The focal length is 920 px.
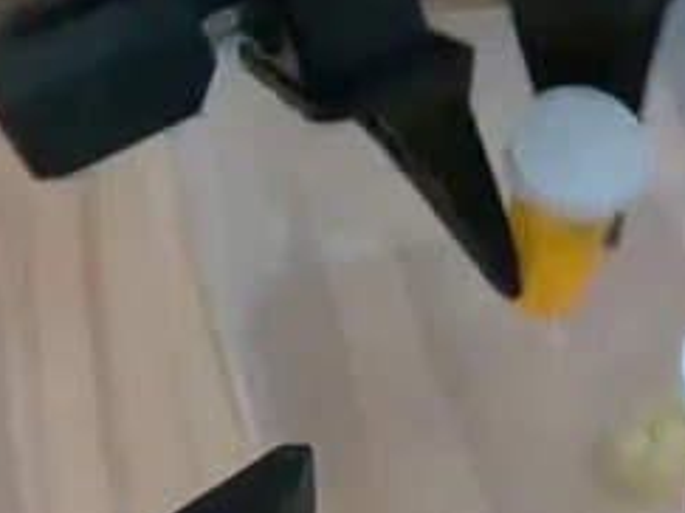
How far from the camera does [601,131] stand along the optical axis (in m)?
0.180

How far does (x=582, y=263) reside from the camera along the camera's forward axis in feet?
0.657

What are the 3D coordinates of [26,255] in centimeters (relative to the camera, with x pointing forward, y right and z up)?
(27.6, -9.1, 0.0)

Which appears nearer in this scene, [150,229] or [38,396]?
[38,396]

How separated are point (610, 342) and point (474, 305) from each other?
0.138ft

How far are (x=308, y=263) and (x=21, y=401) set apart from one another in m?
0.089

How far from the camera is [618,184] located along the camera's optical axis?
174 mm

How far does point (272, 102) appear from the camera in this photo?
31.3 cm

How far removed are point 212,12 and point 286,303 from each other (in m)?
0.134

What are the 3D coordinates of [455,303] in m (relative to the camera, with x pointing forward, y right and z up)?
(0.273, 0.034, -0.014)

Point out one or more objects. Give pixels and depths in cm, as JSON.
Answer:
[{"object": "medicine bottle", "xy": [568, 201], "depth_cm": 17.4}]

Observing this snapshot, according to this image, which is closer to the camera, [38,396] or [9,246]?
[38,396]

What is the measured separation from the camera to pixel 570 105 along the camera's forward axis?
18.4 cm

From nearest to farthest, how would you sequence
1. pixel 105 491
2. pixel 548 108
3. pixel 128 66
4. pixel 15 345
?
pixel 128 66, pixel 548 108, pixel 105 491, pixel 15 345

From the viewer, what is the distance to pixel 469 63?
0.168m

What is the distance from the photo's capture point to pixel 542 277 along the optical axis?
0.675 feet

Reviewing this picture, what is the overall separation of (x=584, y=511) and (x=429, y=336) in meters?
0.067

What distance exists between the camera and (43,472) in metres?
0.240
